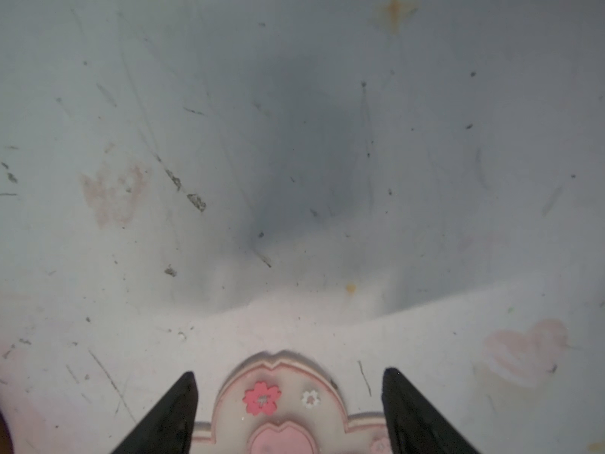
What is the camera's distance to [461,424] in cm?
12.6

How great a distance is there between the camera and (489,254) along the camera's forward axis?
0.115 metres

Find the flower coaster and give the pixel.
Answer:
[283, 396]

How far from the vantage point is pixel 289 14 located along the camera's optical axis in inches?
3.93

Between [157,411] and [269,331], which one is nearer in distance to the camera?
[157,411]

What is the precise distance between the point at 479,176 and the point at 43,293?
19.8 centimetres

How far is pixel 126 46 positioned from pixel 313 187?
90 mm

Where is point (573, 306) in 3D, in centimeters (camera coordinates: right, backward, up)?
(11.9, -11.9, -3.3)

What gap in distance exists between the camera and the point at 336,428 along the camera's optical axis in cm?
12.4

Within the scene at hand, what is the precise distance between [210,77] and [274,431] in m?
0.154

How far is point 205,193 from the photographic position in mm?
107

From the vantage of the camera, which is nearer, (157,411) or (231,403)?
(157,411)

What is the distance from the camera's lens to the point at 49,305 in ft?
0.365

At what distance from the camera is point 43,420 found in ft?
0.385

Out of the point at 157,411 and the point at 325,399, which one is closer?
the point at 157,411

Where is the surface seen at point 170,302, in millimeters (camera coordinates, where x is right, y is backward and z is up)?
(-61, -113, -33)

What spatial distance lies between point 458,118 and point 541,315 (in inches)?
3.52

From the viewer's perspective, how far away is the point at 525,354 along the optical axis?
0.121 meters
